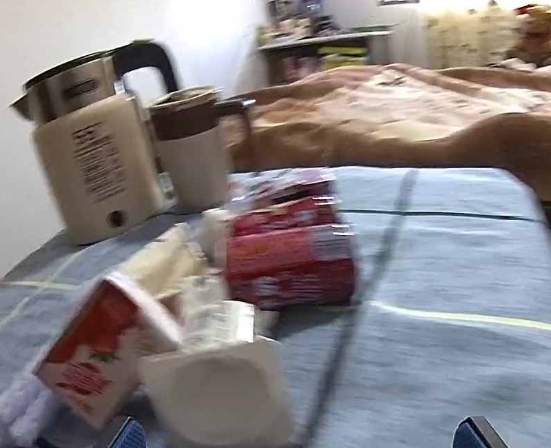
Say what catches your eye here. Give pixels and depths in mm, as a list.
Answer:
- cream electric kettle [93,157]: 448 mm
- lidded mug [196,150]: 456 mm
- red-and-white milk carton [100,357]: 196 mm
- white yogurt cup [224,398]: 173 mm

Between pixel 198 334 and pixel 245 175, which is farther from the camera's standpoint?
pixel 245 175

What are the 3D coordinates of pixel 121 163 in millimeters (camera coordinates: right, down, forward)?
(-176, -75, 468)

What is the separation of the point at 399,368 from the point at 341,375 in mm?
31

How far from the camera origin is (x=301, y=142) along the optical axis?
736 mm

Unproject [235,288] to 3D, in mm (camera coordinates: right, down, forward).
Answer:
(-24, 38, 252)

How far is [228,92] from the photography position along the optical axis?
2.29 meters

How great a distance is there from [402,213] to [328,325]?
0.569ft

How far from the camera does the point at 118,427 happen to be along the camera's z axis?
0.10 metres

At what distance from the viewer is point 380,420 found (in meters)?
0.18

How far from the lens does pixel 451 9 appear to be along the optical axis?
2.27 m

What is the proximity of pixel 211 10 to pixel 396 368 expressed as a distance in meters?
2.30

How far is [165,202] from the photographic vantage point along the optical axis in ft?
1.76

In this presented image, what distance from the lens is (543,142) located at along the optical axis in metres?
0.54

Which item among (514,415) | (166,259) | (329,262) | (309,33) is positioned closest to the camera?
(514,415)

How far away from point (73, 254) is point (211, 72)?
1.90 meters

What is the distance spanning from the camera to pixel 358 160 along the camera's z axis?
649mm

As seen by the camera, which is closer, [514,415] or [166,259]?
[514,415]
